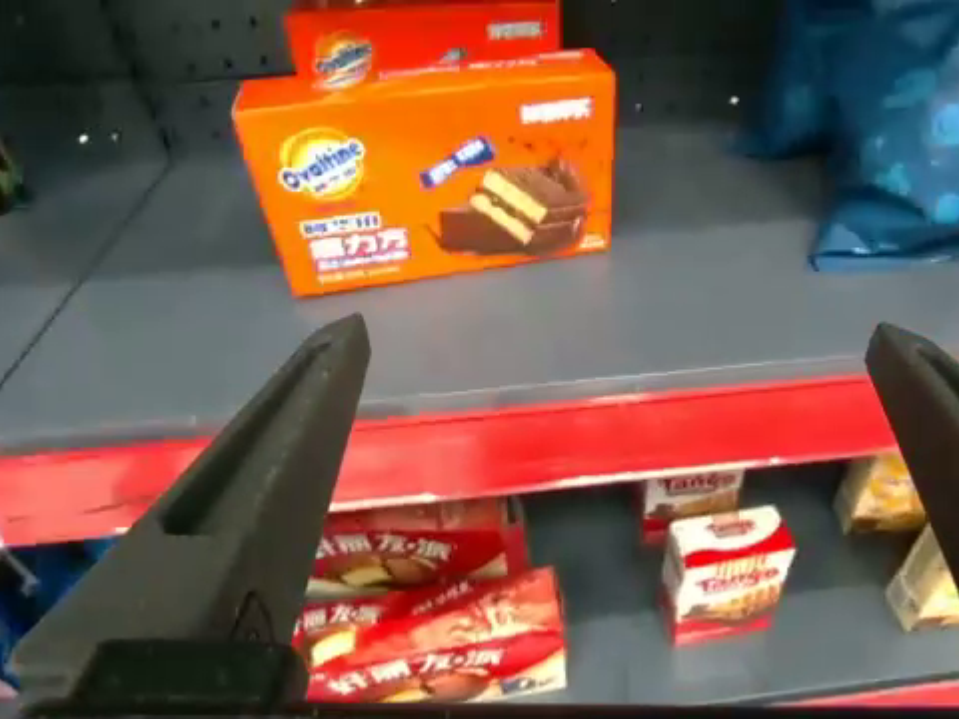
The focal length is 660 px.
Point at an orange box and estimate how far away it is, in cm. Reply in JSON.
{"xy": [430, 172], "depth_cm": 33.3}
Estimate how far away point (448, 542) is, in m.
0.613
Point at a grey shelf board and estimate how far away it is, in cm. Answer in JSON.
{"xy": [702, 308], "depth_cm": 34.9}
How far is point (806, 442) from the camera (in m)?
0.312
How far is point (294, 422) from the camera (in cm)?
9.2
